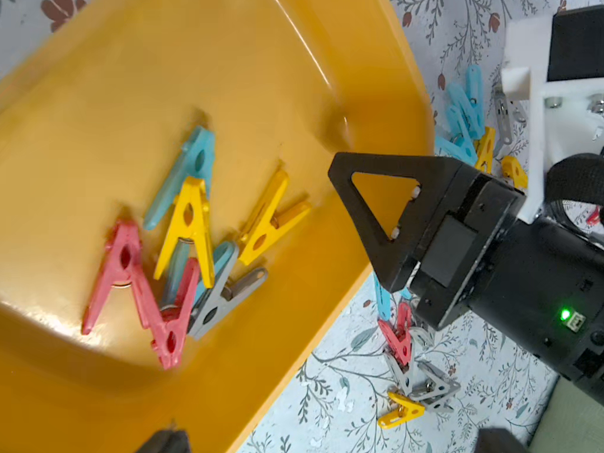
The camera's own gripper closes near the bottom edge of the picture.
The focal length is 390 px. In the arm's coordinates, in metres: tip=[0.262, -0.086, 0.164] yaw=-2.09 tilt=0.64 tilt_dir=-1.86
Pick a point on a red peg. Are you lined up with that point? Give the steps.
Red peg: at (119, 272)
Spot straight below the gripper: (177, 251)
Gap right in the picture ~ -0.028 m
Gap up in the picture ~ -0.006 m
Picture right, in the arm's axes = (cos(yaw), sin(yaw)) = (cos(-2.09), sin(-2.09)) = (-0.496, -0.868)
Picture up, in the arm's axes = (-sin(yaw), cos(yaw)) = (0.868, -0.496)
Move = gap right * picture right + gap up * picture up = -0.028 * (-0.496, -0.868) + (-0.006) * (0.868, -0.496) = (0.009, 0.027) m
Target = tip + move = (0.262, -0.086) + (0.009, 0.027) = (0.271, -0.059) m
Length of the move = sqrt(0.009**2 + 0.027**2) = 0.028 m
Lined up (within 0.02 m)? 0.028 >= 0.02, so no
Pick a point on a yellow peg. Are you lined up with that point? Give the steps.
Yellow peg: at (190, 211)
Spot straight below the gripper: (177, 251)
Gap right in the picture ~ 0.009 m
Gap up in the picture ~ 0.019 m
Picture right, in the arm's axes = (cos(yaw), sin(yaw)) = (cos(-2.09), sin(-2.09)) = (-0.496, -0.868)
Picture up, in the arm's axes = (-sin(yaw), cos(yaw)) = (0.868, -0.496)
Move = gap right * picture right + gap up * picture up = 0.009 * (-0.496, -0.868) + 0.019 * (0.868, -0.496) = (0.012, -0.017) m
Target = tip + move = (0.262, -0.086) + (0.012, -0.017) = (0.274, -0.103) m
Length of the move = sqrt(0.012**2 + (-0.017)**2) = 0.021 m
Lined up (within 0.02 m)? 0.021 >= 0.02, so no
